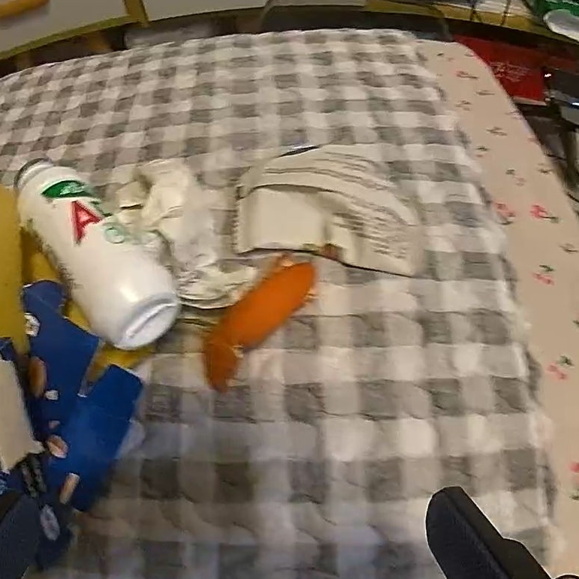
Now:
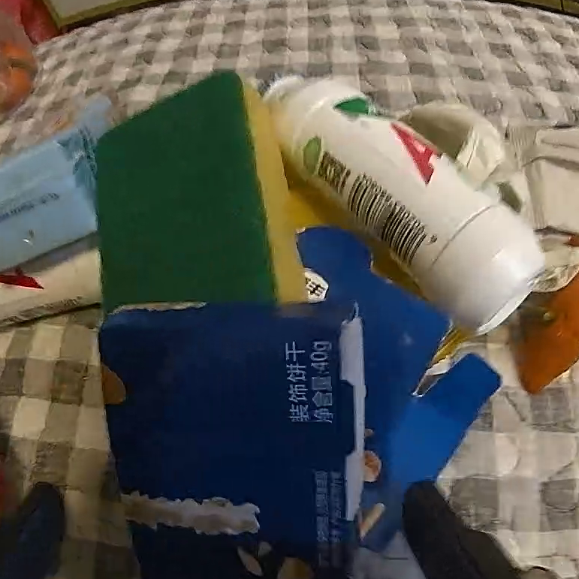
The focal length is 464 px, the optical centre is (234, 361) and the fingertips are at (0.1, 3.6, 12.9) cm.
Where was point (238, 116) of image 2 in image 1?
out of view
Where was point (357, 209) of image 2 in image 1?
[52, 268]
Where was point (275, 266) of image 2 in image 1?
out of view
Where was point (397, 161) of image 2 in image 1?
[63, 232]
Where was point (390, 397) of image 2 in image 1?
[66, 399]
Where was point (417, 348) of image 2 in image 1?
[79, 363]
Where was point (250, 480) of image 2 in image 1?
out of view
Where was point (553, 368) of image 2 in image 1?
[222, 370]
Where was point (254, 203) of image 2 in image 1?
out of view
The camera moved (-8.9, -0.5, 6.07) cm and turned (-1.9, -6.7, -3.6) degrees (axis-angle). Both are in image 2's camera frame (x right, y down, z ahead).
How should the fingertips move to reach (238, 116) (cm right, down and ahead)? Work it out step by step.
In image 1: out of view, so can't triangulate
Estimated depth ≈ 12.1 cm
Right of the camera ≈ 0.1 cm
Down from the camera ≈ -7.1 cm
Offset = (right, down, depth) - fingertips = (0.1, -7.1, 12.1) - (0.1, 3.6, 12.9) = (0.0, -10.7, -0.8) cm
If I closed now, would that point be between the fingertips? no
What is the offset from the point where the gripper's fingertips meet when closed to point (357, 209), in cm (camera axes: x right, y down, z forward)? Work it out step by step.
In image 1: (52, 268)
Lens distortion: too large to triangulate
Estimated depth ≈ 12.9 cm
Right of the camera ≈ 3.6 cm
Down from the camera ≈ -4.5 cm
Offset = (right, down, depth) - fingertips = (3.6, -4.5, 12.9) - (0.1, 3.6, 12.9) = (3.5, -8.1, 0.0) cm
If I closed now, would that point be between the fingertips? no
